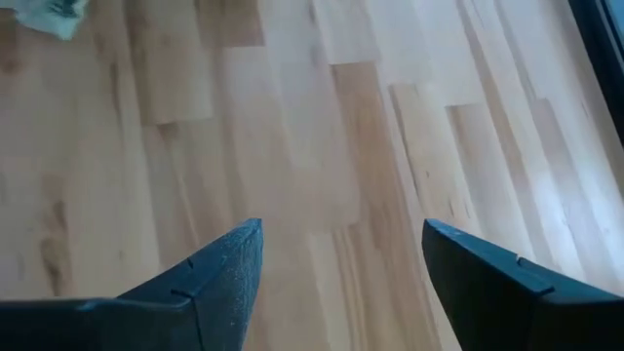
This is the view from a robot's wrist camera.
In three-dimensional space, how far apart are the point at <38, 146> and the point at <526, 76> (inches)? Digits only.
15
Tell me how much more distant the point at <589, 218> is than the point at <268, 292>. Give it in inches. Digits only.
3
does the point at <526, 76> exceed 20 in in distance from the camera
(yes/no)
no
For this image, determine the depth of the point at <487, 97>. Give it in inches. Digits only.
11
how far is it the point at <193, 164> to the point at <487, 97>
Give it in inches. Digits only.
10
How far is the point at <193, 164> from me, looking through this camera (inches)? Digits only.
8
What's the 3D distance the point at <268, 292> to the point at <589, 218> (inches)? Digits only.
11
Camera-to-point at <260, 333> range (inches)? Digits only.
7
